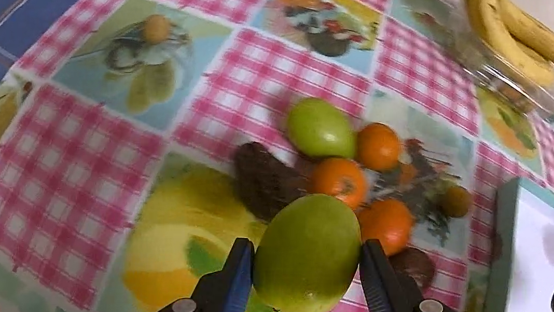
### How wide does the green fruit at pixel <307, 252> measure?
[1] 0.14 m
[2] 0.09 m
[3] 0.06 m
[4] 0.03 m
4

